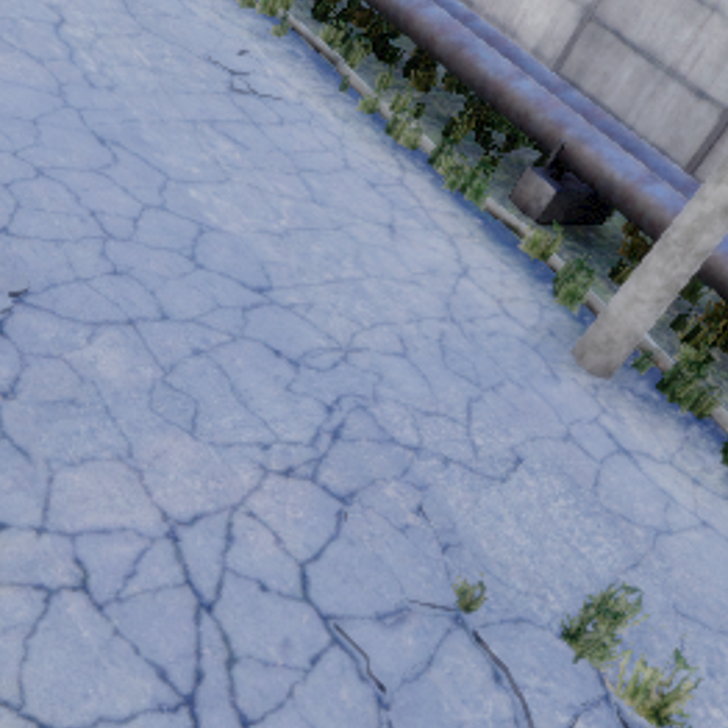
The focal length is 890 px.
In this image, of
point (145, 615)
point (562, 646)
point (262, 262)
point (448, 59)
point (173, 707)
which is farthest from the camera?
point (448, 59)

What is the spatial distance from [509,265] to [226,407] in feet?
16.9

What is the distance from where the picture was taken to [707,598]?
7166 mm

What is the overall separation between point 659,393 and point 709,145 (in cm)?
525

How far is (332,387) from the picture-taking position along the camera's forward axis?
23.1ft

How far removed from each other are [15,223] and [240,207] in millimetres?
2445

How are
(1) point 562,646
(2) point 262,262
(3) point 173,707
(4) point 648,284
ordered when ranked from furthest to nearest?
(4) point 648,284, (2) point 262,262, (1) point 562,646, (3) point 173,707

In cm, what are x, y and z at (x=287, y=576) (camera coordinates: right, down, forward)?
(-48, 130, 534)

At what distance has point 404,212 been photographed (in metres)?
10.3

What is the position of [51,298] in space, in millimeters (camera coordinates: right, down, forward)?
(-2295, -472, 6309)

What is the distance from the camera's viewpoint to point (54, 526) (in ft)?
15.8

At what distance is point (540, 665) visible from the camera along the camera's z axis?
572 centimetres

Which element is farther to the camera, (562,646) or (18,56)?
(18,56)

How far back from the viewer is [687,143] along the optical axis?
13514 mm

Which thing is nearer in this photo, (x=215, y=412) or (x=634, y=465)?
(x=215, y=412)

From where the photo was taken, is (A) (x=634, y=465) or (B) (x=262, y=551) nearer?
(B) (x=262, y=551)

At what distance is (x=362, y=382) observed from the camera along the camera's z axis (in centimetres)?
731

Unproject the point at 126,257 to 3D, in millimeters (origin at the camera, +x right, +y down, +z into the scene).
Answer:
(-1963, -869, 7145)

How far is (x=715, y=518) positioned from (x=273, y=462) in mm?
4322

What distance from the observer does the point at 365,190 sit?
10.3 metres

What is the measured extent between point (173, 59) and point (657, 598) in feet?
26.6

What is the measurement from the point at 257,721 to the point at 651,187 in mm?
8391

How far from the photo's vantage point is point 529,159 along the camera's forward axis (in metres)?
13.9
